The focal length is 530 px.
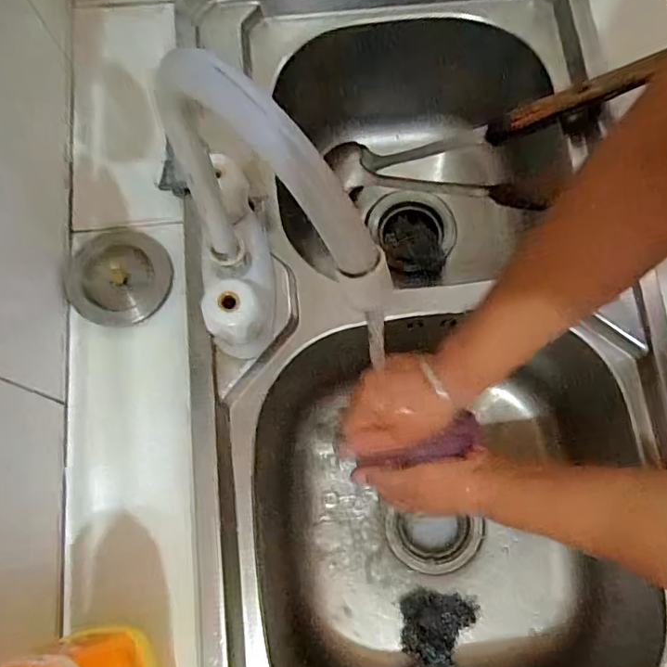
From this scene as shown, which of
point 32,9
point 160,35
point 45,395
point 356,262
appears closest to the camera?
point 356,262

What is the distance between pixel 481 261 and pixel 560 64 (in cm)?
22.1

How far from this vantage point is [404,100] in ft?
2.15

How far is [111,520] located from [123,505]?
0.01 m

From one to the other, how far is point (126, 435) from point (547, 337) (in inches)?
13.70

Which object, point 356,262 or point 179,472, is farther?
point 179,472

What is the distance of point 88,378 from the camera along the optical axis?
459 millimetres

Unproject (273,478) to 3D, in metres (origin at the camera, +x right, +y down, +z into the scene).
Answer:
(-0.066, 0.164, 0.577)

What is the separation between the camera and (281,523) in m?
0.56

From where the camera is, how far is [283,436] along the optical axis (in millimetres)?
590

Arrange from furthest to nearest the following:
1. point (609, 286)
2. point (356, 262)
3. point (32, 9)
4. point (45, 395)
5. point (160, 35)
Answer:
1. point (160, 35)
2. point (32, 9)
3. point (45, 395)
4. point (609, 286)
5. point (356, 262)

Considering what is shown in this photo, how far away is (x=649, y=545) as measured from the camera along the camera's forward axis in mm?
307

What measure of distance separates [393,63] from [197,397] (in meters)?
0.42

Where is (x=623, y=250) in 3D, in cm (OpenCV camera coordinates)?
(19.8, -5.4, 35.6)

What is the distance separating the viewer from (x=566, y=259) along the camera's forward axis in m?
0.37

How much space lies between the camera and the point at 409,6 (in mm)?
582

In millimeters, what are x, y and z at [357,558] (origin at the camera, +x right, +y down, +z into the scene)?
(26, 251, 554)

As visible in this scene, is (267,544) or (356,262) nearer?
(356,262)

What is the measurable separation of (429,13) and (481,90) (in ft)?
0.34

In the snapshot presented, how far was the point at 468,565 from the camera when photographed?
0.54 metres

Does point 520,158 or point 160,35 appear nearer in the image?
point 520,158

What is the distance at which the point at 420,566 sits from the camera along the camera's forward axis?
547mm
